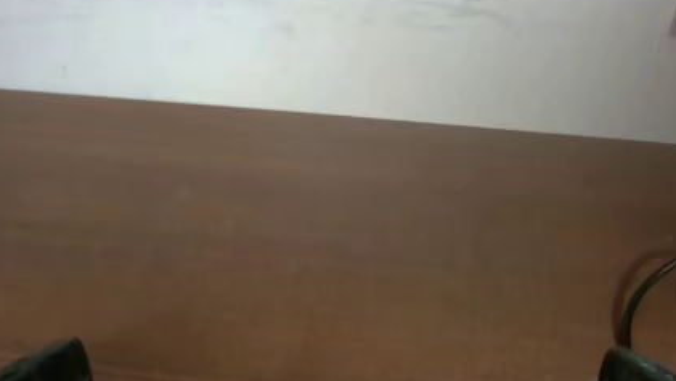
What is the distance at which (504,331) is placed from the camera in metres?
0.337

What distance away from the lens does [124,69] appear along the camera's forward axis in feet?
2.010

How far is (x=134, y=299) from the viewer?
0.343 metres

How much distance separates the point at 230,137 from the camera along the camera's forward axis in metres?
0.557

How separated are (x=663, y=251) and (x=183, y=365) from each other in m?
0.383

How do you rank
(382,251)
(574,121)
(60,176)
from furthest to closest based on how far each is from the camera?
1. (574,121)
2. (60,176)
3. (382,251)

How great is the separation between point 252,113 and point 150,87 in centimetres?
12.8

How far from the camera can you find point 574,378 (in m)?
0.308

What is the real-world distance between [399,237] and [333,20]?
27.5 cm

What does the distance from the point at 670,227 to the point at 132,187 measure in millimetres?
480

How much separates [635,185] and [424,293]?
0.980 ft

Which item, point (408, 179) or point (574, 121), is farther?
point (574, 121)

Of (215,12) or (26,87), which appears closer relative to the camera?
(215,12)

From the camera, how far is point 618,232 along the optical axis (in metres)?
0.447

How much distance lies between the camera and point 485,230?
43.7 cm

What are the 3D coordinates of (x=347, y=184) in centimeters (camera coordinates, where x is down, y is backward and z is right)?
(-0.6, -49.1, 0.9)

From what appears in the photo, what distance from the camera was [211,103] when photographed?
2.060 ft

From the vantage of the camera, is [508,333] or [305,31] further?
[305,31]

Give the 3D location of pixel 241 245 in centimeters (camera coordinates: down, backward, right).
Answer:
(4.2, -40.1, -7.3)

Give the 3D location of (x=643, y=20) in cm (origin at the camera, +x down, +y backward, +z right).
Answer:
(-18.3, -55.0, 32.9)

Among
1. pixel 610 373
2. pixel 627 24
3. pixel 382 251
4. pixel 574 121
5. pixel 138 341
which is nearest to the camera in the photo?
pixel 610 373

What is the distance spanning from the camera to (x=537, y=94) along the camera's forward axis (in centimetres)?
59.9

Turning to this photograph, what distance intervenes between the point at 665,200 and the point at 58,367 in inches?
21.77
